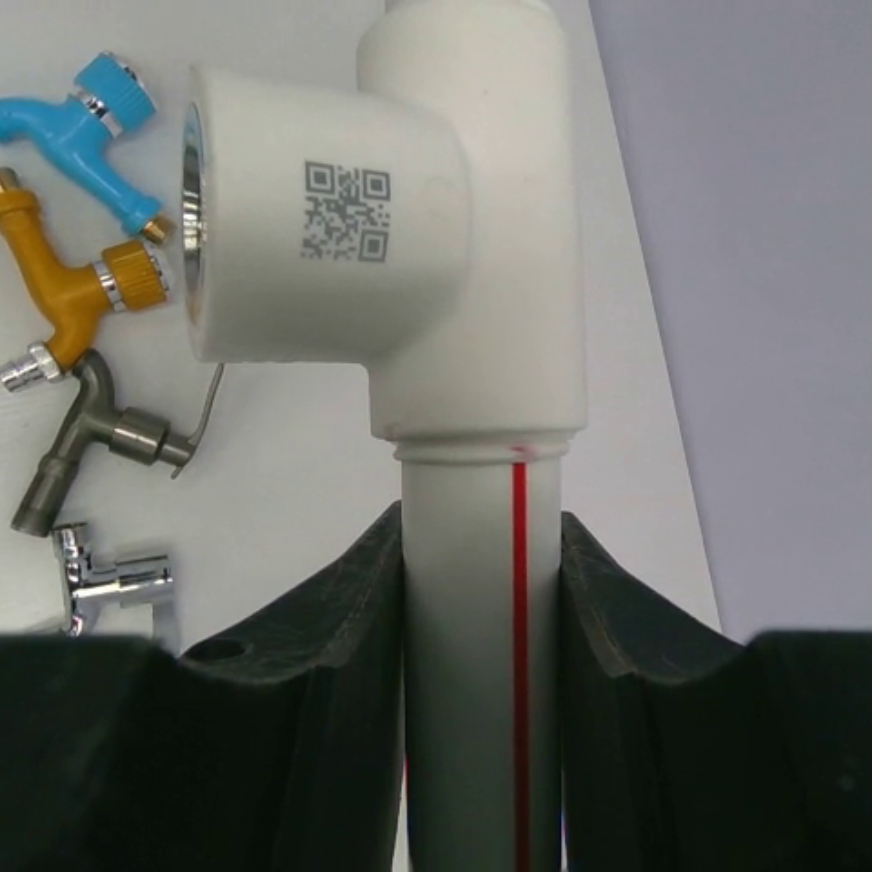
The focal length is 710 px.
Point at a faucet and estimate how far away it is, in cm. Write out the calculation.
Position in the image: (111, 104)
Endpoints: (68, 176), (137, 78)
Apparent span = √((137 − 68)² + (176 − 78)²) = 120 px
Actual span ≈ 6.7 cm
Depth = focal length × actual span ÷ apparent span = 710 × 6.7 ÷ 120 = 39.6 cm
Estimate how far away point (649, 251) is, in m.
0.666
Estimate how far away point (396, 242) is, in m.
0.088
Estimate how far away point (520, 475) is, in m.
0.105
